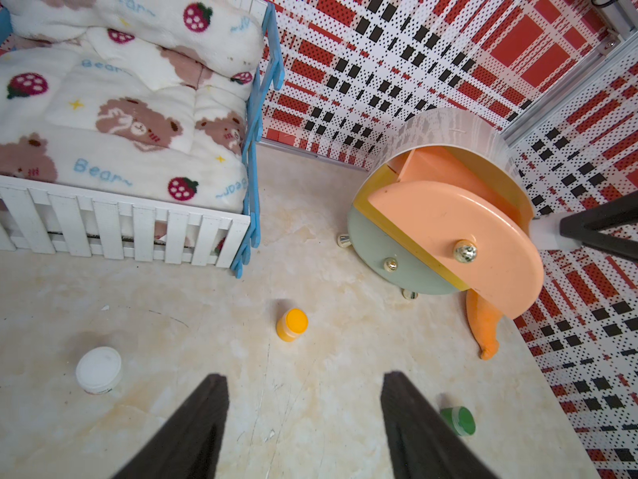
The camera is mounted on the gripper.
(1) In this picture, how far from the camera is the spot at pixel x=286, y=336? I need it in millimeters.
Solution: 346 mm
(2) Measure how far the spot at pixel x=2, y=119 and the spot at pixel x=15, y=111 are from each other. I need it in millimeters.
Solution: 13 mm
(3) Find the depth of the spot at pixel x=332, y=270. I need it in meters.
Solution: 0.465 m
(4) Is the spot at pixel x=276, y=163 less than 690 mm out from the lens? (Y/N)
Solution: Y
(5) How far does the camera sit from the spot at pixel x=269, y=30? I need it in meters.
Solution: 0.344 m
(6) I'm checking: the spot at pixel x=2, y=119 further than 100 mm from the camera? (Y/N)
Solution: Y
